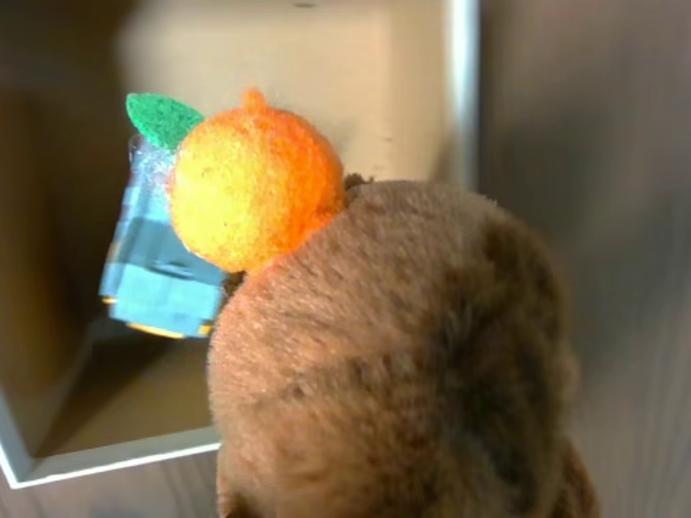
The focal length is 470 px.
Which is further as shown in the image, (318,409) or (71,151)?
(71,151)

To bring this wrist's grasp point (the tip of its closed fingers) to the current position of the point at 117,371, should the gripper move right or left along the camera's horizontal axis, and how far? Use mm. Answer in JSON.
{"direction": "left", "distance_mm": 124}

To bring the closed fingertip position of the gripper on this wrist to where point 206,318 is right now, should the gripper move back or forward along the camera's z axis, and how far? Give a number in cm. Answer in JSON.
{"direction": "forward", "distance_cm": 10.0}

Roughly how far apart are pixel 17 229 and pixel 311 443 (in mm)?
204

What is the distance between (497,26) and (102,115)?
21.6 cm

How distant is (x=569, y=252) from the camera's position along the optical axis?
31.8 cm

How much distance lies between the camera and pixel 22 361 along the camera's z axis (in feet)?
0.663

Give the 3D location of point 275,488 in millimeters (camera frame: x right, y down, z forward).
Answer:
(-9, 30, 61)

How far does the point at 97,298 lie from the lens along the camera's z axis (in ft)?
0.860

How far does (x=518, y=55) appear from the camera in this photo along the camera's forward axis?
266mm

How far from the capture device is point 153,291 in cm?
18.9

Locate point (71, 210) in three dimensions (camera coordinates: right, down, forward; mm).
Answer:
(-142, -25, 246)

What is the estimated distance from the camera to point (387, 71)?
0.253 m

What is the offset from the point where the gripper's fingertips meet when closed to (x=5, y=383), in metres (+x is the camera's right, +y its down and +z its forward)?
(-0.139, 0.015, 0.095)

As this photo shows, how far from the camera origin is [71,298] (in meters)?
0.255

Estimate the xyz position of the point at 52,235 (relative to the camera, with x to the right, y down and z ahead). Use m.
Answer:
(-0.148, -0.012, 0.241)

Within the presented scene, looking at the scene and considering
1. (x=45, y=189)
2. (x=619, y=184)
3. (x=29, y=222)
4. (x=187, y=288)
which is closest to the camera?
(x=187, y=288)

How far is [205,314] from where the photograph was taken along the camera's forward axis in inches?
7.64

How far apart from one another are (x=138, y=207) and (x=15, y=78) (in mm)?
101

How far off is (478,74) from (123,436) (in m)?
0.260

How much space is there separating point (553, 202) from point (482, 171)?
57 mm

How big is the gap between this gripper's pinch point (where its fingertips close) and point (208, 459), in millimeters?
261

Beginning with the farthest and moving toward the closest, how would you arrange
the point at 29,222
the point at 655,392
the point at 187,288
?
the point at 655,392, the point at 29,222, the point at 187,288

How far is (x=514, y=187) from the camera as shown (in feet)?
0.963

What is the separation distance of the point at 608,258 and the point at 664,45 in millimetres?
141

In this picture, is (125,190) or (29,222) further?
(125,190)

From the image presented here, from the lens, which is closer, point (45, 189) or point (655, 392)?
point (45, 189)
